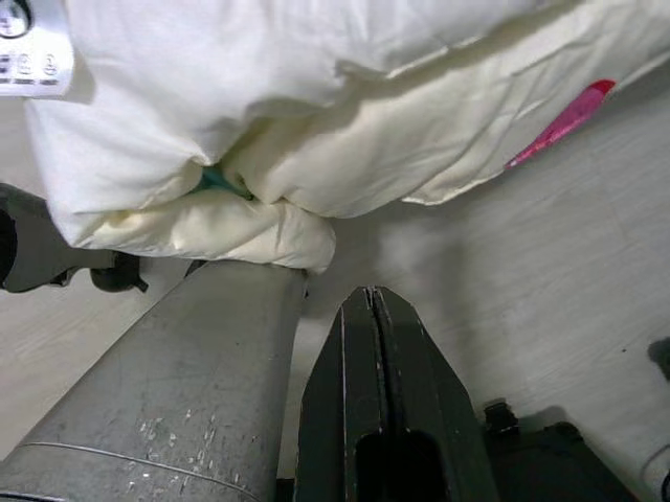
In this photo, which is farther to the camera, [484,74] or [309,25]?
[484,74]

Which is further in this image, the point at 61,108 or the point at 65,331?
the point at 65,331

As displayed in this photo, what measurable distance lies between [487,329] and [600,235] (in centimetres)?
22.6

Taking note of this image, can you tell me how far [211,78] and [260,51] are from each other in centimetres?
1.7

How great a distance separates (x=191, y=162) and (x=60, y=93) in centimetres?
4.9

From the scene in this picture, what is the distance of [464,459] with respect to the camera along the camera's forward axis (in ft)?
0.208

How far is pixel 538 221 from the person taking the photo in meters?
0.648

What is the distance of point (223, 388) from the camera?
154 mm

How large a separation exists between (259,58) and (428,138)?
0.354 ft

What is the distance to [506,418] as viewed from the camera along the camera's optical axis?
0.665m

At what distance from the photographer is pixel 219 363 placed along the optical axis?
166mm

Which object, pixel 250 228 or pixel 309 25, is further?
pixel 250 228

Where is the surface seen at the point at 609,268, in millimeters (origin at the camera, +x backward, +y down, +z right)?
(-660, 35, 425)

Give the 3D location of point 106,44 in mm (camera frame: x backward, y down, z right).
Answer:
(-137, -65, -75)

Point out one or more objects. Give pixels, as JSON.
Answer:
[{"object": "pink strip", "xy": [566, 120]}]

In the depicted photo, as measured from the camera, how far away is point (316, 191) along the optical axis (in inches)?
9.20

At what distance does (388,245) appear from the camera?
0.633 metres

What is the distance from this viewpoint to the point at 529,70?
0.639 feet
